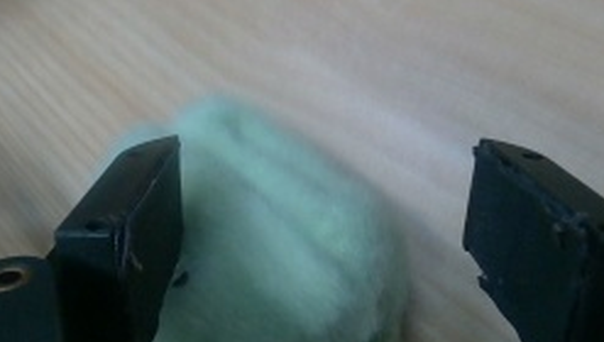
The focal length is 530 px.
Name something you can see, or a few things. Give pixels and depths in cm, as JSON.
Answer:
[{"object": "mitten", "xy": [282, 265], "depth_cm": 9.8}]

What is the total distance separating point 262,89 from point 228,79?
0.014 meters

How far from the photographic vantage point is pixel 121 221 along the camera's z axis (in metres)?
0.069

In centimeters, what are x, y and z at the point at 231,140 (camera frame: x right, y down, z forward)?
(-1.9, -0.8, 14.4)

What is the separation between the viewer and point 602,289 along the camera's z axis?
7.1 cm

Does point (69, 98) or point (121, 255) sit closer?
point (121, 255)

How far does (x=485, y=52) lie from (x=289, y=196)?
84 millimetres

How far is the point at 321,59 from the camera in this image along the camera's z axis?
6.80 inches

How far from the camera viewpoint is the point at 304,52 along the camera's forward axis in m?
0.176

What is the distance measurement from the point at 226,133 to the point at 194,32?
0.199ft

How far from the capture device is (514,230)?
87 millimetres

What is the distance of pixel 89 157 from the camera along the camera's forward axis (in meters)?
0.175

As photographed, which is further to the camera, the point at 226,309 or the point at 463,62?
the point at 463,62

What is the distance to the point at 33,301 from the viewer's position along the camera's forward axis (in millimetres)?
60

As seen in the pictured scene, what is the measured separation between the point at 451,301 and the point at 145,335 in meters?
0.081

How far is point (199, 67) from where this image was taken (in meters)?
0.183

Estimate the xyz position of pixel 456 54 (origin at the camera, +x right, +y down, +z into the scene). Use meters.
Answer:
(0.046, -0.035, 0.162)

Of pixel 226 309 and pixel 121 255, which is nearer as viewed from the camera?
pixel 121 255
